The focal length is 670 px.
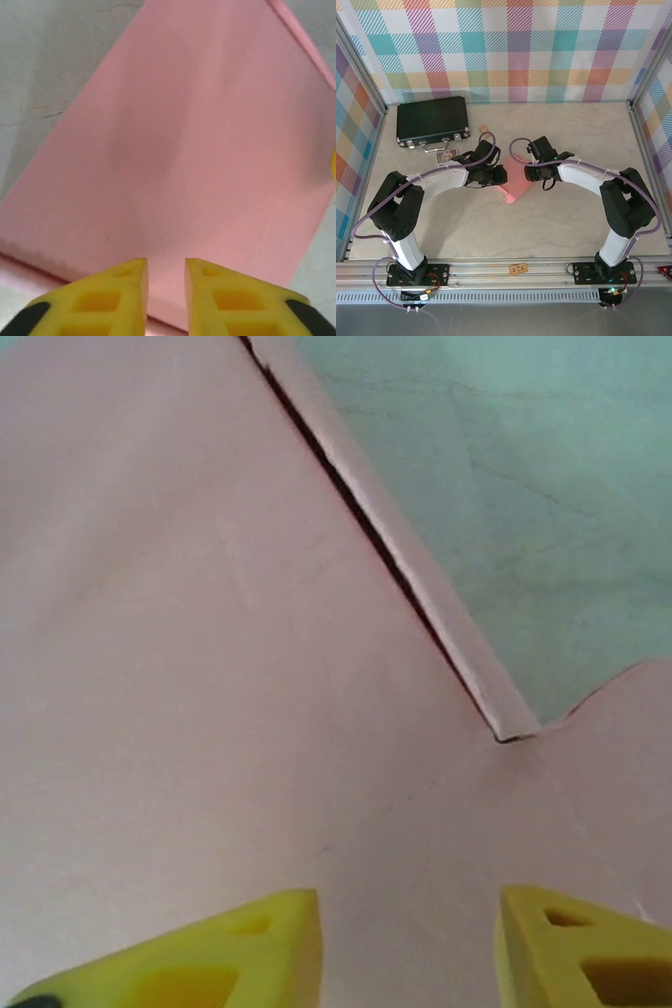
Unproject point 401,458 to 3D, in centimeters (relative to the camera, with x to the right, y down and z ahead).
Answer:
(1.4, -4.6, 14.5)

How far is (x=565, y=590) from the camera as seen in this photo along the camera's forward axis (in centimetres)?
13.5

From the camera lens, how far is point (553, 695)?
0.444 feet

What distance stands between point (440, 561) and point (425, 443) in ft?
0.085

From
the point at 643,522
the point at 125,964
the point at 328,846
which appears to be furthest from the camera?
the point at 643,522

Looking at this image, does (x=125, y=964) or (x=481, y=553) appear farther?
(x=481, y=553)

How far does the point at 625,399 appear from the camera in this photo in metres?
0.134

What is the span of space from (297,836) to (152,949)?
0.127ft

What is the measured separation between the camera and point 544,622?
136 millimetres

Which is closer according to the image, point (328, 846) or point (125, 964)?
point (125, 964)

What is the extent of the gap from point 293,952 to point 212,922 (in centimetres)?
1.2

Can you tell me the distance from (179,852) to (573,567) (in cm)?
9.4

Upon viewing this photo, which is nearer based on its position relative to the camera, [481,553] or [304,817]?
[304,817]

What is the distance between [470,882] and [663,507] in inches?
3.38

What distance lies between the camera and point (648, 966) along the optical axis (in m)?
0.068

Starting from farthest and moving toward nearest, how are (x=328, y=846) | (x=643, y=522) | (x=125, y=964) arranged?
1. (x=643, y=522)
2. (x=328, y=846)
3. (x=125, y=964)

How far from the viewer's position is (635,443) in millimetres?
133

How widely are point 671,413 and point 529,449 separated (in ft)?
0.097

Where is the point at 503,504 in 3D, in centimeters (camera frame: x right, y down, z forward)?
(3.6, -3.6, 13.9)

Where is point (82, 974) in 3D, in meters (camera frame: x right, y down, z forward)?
(-0.026, 0.031, 0.071)

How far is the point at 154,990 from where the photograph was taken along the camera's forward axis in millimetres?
73

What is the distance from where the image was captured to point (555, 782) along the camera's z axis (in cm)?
10.1

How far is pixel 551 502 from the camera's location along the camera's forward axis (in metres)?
0.137
